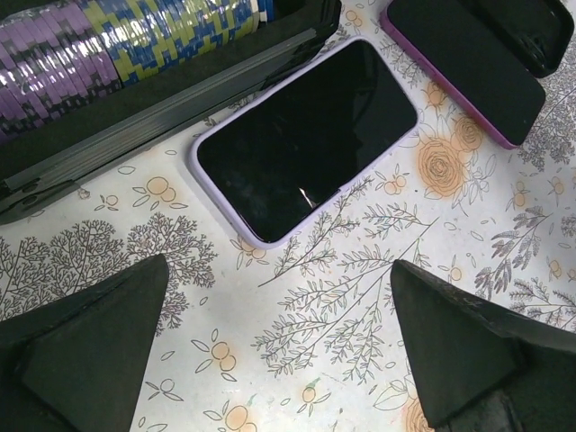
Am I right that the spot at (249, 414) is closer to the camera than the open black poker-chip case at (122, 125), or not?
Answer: No
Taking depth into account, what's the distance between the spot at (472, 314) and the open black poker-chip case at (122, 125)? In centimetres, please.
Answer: 14.6
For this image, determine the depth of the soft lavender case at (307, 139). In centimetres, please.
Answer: 23.4
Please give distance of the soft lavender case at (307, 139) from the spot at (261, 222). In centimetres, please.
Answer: 5.9
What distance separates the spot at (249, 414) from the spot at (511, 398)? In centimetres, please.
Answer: 16.8
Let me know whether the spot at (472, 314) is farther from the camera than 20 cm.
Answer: No
